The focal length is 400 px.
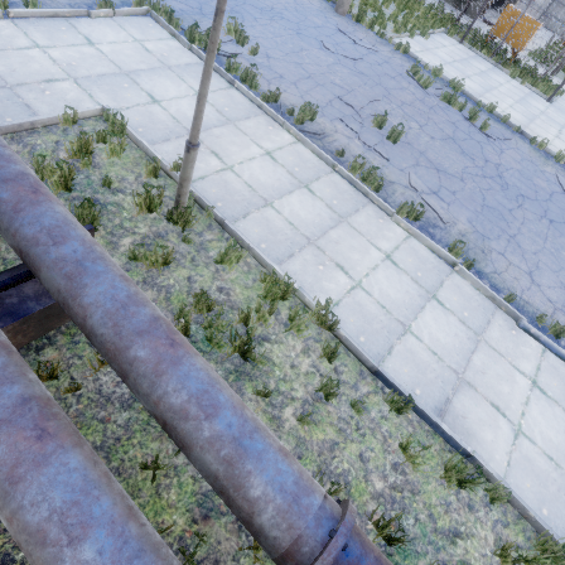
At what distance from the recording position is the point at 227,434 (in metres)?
3.14

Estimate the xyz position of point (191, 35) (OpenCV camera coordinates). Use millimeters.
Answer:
(-2084, -5688, 8929)

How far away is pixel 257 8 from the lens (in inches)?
468

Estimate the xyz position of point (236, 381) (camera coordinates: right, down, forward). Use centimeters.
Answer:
(-51, 111, 478)

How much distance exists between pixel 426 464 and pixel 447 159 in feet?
26.1

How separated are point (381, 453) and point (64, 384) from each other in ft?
11.5

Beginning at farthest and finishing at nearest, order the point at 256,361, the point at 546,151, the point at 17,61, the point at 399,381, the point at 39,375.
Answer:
the point at 546,151 > the point at 17,61 > the point at 399,381 > the point at 256,361 > the point at 39,375

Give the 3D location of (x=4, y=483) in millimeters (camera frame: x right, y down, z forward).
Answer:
(-1658, 1189, 2630)

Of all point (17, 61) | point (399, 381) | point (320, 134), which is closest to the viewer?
point (399, 381)

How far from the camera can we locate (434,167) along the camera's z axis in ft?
31.2

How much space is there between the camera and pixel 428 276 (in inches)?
275

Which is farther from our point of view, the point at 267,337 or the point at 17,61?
the point at 17,61

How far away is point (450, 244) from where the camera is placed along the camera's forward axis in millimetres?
7495

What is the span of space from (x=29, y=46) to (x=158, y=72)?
218cm

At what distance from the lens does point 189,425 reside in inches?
125

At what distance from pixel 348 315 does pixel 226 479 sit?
3264mm

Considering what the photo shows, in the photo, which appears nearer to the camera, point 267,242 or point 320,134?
point 267,242

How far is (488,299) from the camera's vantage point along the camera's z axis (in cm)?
716

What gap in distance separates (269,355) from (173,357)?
194cm

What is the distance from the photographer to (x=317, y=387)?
4880 millimetres

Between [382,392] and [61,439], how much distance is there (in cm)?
373

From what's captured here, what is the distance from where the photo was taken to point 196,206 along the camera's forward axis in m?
6.17

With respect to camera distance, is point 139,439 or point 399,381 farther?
point 399,381
